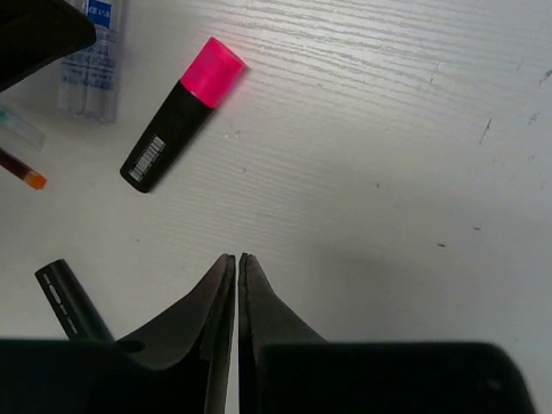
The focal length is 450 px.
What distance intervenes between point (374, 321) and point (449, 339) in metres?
0.047

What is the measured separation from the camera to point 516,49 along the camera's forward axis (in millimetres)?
244

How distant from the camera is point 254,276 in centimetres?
12.1

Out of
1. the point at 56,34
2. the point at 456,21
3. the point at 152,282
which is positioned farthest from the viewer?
the point at 152,282

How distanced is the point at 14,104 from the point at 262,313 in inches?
11.37

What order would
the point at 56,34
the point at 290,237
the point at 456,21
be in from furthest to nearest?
the point at 290,237 > the point at 456,21 > the point at 56,34

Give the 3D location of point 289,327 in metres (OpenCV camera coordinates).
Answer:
(0.003, 0.024, 0.087)

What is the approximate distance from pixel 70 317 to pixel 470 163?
28.2cm

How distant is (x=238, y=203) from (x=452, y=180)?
12.9cm

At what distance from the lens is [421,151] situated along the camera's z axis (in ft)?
0.860

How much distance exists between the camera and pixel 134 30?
0.277 meters

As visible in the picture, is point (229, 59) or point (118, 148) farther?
point (118, 148)

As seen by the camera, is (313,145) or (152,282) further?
(152,282)

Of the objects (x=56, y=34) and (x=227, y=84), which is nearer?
(x=56, y=34)

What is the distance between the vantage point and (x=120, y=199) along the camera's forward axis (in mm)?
301

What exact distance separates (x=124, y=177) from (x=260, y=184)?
8.8 centimetres

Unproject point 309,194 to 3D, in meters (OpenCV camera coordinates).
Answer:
(0.021, -0.008, 0.278)

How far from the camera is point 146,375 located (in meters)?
0.041

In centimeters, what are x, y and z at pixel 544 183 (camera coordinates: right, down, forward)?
(15.0, -1.3, 25.4)

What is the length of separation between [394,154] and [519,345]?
0.457 ft

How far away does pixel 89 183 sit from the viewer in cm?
30.3

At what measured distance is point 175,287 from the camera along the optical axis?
0.307 meters

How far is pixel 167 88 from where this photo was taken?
0.921 ft
